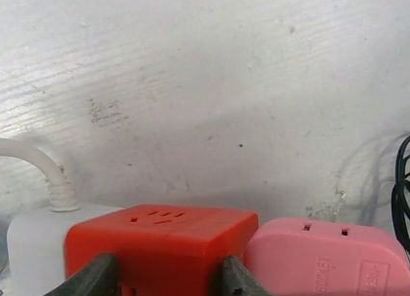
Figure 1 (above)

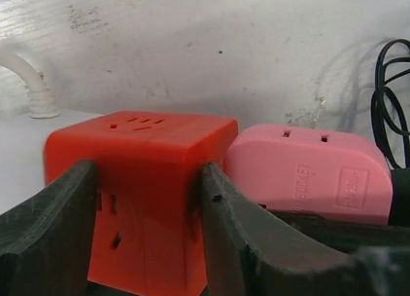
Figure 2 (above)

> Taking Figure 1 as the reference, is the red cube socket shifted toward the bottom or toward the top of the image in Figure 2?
toward the top
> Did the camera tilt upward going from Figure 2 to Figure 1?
yes
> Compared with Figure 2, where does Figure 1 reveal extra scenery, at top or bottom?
top
